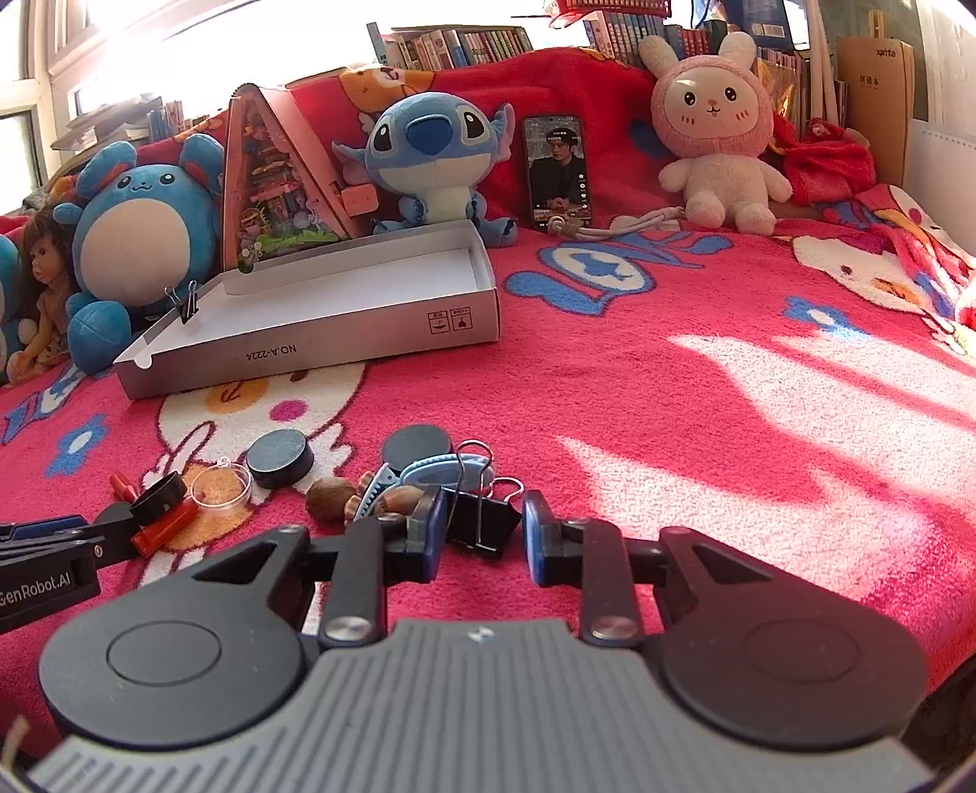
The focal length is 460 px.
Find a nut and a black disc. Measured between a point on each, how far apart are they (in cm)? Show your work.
Nut: pixel (327, 496), depth ≈ 17.6 cm
Black disc: pixel (418, 441), depth ≈ 21.1 cm
Offset across the image ≈ 3.9 cm
Depth offset = 21.1 − 17.6 = 3.5 cm
Distance = √(offset across the image² + depth offset²) = √(3.9² + 3.5²) = 5.2 cm
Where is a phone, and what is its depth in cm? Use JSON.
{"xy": [554, 138], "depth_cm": 51.9}
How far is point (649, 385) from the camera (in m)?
0.235
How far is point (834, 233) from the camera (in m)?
0.409
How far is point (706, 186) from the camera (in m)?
0.478
